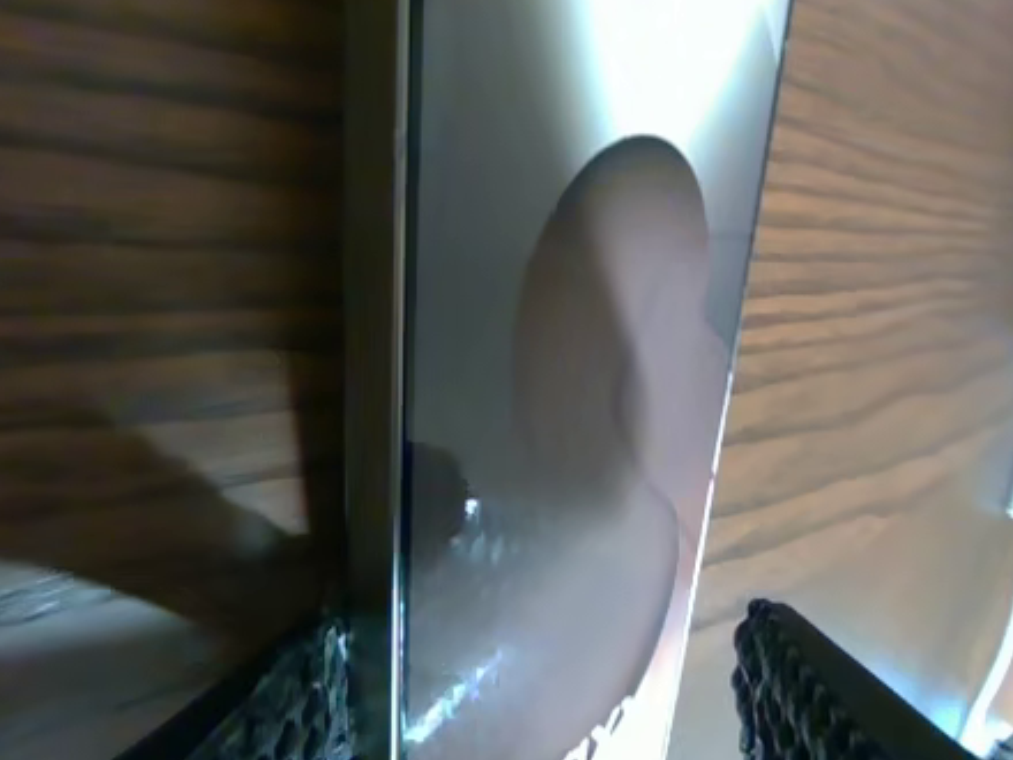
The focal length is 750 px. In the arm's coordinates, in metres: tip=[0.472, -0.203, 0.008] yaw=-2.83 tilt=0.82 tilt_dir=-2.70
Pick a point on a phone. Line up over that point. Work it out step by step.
Phone: at (565, 712)
Where the gripper would land: (515, 620)
Gap right in the picture ~ 0.010 m
Gap up in the picture ~ -0.023 m
Picture right, in the arm's axes = (cos(yaw), sin(yaw)) = (cos(-2.83), sin(-2.83)) = (-0.952, -0.307)
Picture up, in the arm's axes = (-sin(yaw), cos(yaw)) = (0.307, -0.952)
Move = gap right * picture right + gap up * picture up = 0.010 * (-0.952, -0.307) + (-0.023) * (0.307, -0.952) = (-0.017, 0.019) m
Target = tip + move = (0.472, -0.203) + (-0.017, 0.019) = (0.455, -0.184) m
Length of the move = sqrt((-0.017)**2 + 0.019**2) = 0.025 m
Already lined up (within 0.02 m)? 0.025 >= 0.02, so no
